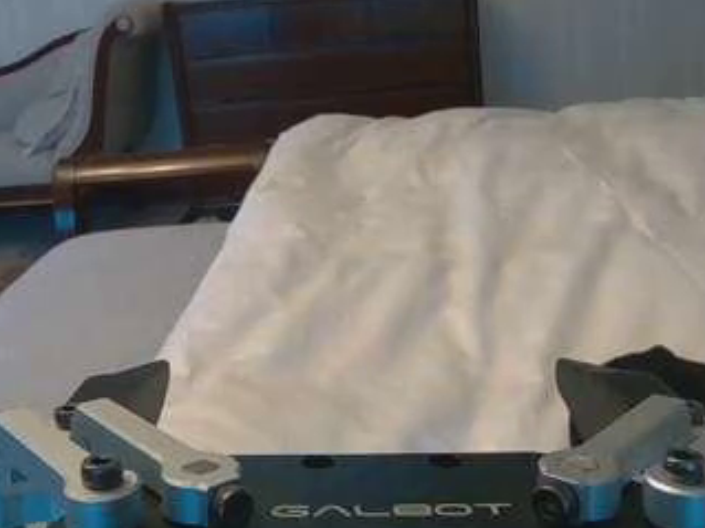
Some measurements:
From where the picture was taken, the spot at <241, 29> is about 3.2 m away.
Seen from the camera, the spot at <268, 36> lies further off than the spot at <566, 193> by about 2.1 m.
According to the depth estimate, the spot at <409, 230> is 1.0 m from the camera.
